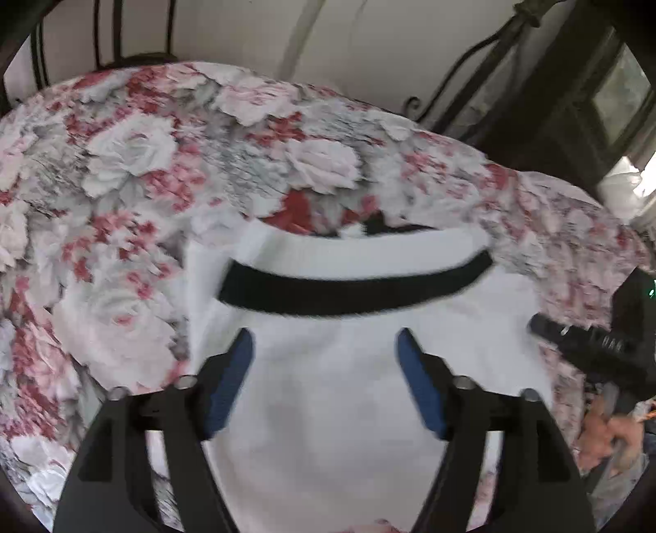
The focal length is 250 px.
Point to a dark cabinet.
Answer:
[574,103]

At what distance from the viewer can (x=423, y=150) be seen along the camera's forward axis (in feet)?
0.89

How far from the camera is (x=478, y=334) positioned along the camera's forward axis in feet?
0.71

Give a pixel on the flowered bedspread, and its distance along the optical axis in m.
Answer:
[122, 172], 0.151 m

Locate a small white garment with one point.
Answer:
(328, 394)

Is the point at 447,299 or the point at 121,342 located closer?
the point at 121,342

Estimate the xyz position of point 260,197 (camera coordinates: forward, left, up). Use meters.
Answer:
(0.191, 0.051, 0.058)

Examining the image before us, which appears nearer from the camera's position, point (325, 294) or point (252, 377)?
point (252, 377)

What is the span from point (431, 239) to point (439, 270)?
3.2 cm

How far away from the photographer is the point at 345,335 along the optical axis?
0.568ft

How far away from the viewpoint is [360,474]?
0.14 meters

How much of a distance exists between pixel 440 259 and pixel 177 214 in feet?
0.77

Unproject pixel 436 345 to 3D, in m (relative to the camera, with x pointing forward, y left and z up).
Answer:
(0.196, -0.097, -0.066)

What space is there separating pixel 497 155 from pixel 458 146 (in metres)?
0.45

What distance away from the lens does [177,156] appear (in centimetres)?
17.3

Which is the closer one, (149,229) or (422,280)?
(149,229)

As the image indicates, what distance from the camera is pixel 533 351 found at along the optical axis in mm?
218

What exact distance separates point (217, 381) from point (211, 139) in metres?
0.20

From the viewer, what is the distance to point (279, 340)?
6.27 inches

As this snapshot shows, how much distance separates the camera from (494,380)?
0.20 metres

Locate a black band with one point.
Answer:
(352, 287)
